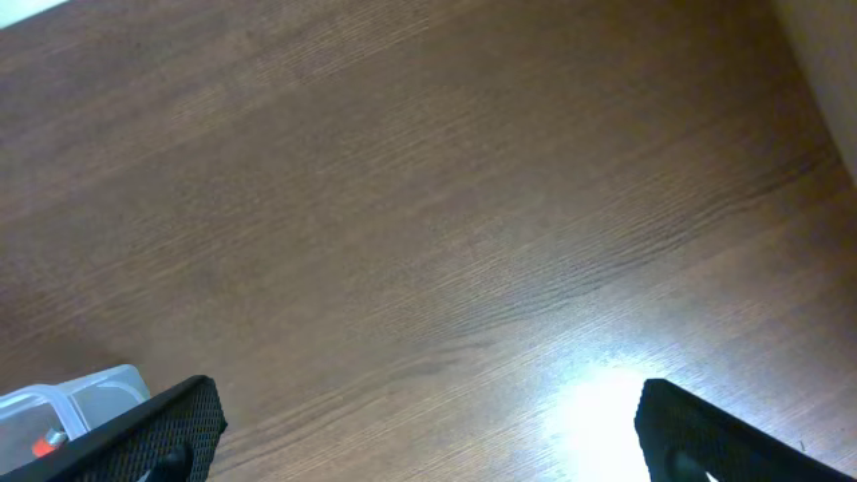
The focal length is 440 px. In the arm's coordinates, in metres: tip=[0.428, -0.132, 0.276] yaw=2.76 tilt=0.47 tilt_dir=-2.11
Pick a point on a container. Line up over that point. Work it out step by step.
Container: at (34, 429)
Where the gripper would land: (400, 291)
Error right in the image ≈ -0.302 m
Error up in the image ≈ -0.116 m
Image right, in the arm's axes = (cos(yaw), sin(yaw)) = (cos(2.76), sin(2.76)) = (-0.928, 0.372)
Image up, in the arm's axes = (-sin(yaw), cos(yaw)) = (-0.372, -0.928)
Move = error right · image right + error up · image up = -0.302 · (-0.928, 0.372) + (-0.116) · (-0.372, -0.928) = (0.323, -0.005) m
Goal = tip + move = (0.428, -0.132) + (0.323, -0.005) = (0.751, -0.137) m
Distance to move = √(0.323² + (-0.005)²) = 0.323 m
Lined up to begin with (within 0.02 m)? 0.323 ≥ 0.02, so no
